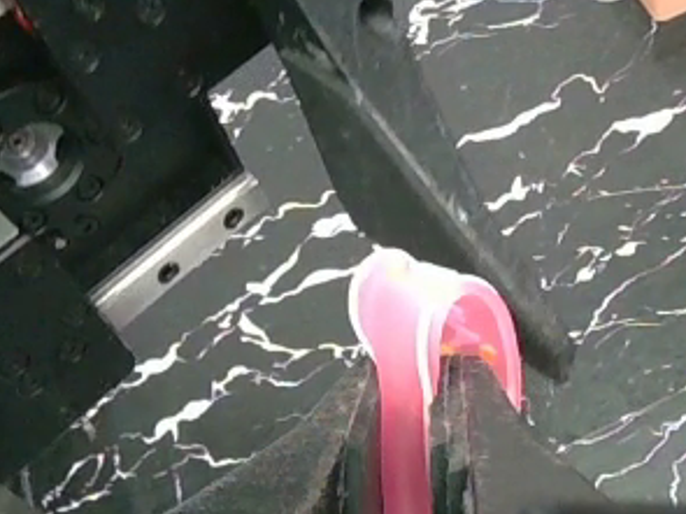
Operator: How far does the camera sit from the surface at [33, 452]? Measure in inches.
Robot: approx. 8.0 inches
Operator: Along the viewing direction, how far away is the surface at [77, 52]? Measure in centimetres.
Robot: approx. 17.0 centimetres
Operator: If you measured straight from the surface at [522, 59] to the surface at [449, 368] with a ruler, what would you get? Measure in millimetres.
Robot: approx. 366 millimetres
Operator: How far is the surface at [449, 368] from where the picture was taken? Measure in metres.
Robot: approx. 0.133 metres
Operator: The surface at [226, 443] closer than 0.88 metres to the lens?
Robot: yes
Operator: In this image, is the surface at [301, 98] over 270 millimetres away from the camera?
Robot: no
